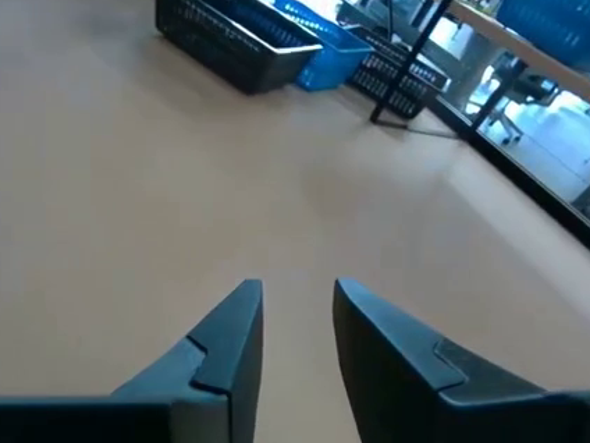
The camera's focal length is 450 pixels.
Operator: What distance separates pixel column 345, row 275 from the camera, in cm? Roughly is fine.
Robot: 29
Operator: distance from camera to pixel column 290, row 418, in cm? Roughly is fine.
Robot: 19
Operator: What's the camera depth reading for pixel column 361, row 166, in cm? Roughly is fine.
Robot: 43
